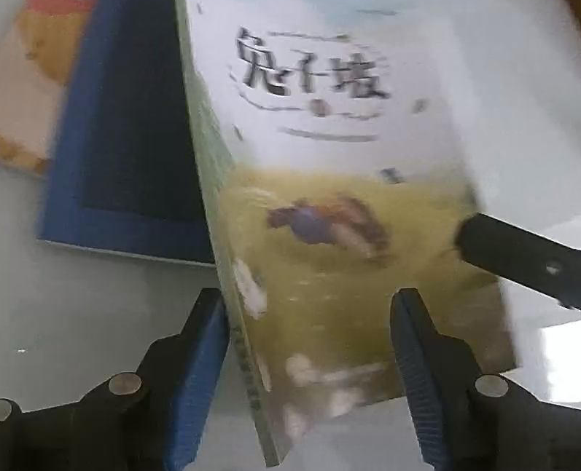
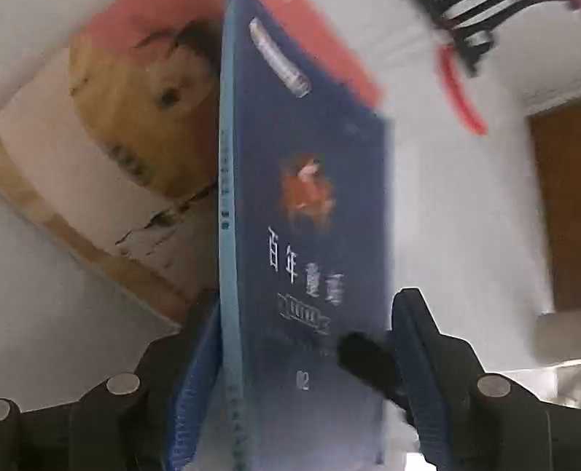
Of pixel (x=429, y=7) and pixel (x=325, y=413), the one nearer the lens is pixel (x=325, y=413).
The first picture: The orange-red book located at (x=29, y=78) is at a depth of 157 mm.
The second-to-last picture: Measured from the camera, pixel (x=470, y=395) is 75 mm away.
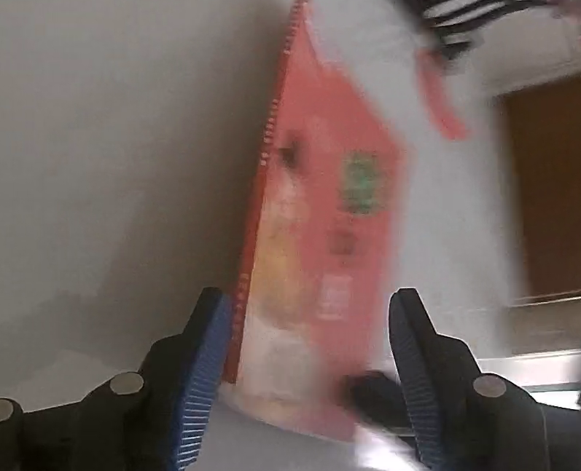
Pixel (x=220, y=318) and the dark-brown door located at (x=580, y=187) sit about 655 mm from each other.
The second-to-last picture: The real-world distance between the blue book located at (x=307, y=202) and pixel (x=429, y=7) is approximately 369 mm.
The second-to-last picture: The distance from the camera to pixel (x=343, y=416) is 196 mm.
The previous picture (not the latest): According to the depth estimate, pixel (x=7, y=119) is 133 mm from the camera.
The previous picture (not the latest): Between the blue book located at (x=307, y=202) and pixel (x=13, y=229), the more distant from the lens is the blue book located at (x=307, y=202).
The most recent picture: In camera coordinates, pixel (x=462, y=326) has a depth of 411 mm.
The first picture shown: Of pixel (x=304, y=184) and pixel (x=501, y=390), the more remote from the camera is pixel (x=304, y=184).
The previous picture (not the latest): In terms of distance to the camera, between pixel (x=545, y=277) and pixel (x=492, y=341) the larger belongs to pixel (x=545, y=277).
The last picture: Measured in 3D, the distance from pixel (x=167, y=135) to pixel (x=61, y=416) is 126 mm.
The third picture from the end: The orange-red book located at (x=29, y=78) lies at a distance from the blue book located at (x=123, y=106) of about 46 mm.
